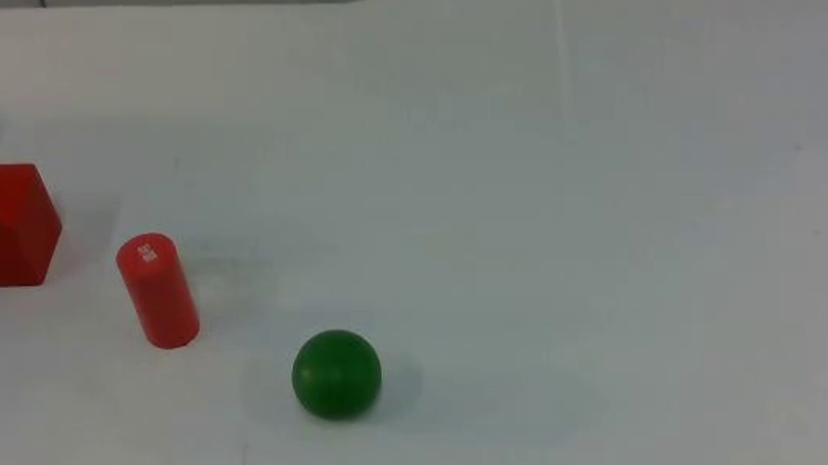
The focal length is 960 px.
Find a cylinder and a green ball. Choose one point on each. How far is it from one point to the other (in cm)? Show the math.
Cylinder: pixel (159, 290), depth ≈ 47.6 cm
Green ball: pixel (336, 372), depth ≈ 45.6 cm
Gap across the image ≈ 9.7 cm
Depth gap = 47.6 - 45.6 = 2.0 cm
Distance = √(gap across the image² + depth gap²) = √(9.7² + 2.0²) = 9.9 cm
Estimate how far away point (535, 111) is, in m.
0.633
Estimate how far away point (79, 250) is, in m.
0.563
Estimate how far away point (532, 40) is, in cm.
68.7
